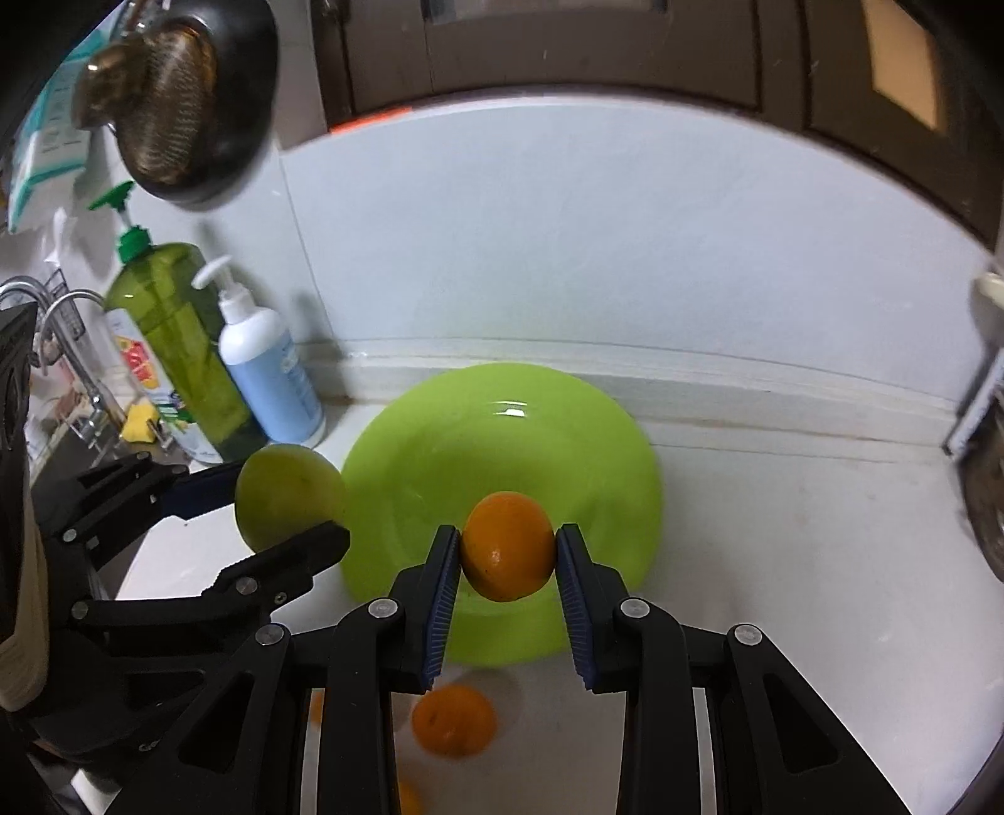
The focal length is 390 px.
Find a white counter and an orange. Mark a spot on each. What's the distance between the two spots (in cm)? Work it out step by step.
White counter: at (784, 564), depth ≈ 21.1 cm
Orange: at (508, 545), depth ≈ 10.7 cm
Gap across the image ≈ 20.6 cm
Depth gap = 21.1 - 10.7 = 10.4 cm
Total distance = √(gap across the image² + depth gap²) = √(20.6² + 10.4²) = 23.1 cm
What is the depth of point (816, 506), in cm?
23.7
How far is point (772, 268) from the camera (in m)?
0.21
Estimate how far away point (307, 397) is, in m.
0.30
